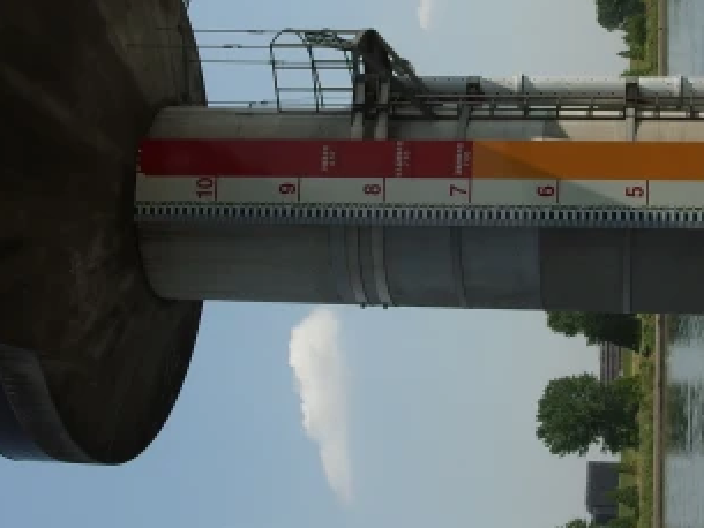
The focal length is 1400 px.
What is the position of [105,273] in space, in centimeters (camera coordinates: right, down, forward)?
(-296, 10, 1714)

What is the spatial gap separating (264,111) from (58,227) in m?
3.39

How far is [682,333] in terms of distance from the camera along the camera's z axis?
67054mm

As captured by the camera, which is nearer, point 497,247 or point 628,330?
point 497,247

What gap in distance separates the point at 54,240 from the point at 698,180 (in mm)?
7395

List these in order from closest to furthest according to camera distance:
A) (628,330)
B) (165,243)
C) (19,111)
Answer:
(19,111), (165,243), (628,330)

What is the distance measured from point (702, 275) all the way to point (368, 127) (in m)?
4.53

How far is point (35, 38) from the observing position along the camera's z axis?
15635 millimetres

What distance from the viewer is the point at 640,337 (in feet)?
253

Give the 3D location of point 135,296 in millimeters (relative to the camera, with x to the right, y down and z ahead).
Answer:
(-2730, 398, 17975)

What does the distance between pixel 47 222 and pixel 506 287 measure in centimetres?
576

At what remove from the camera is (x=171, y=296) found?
18578mm

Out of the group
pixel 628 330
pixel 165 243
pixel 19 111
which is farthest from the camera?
pixel 628 330

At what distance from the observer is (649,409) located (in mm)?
72501

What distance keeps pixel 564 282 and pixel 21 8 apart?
729 cm

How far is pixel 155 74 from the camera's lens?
18461 millimetres

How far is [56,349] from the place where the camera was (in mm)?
16041

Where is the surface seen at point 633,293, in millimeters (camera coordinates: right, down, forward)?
(3529, 376, 17412)

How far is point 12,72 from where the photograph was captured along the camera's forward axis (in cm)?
1523

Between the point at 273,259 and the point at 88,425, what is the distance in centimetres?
312

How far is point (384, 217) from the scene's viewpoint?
1692cm

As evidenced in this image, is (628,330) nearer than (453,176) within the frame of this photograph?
No
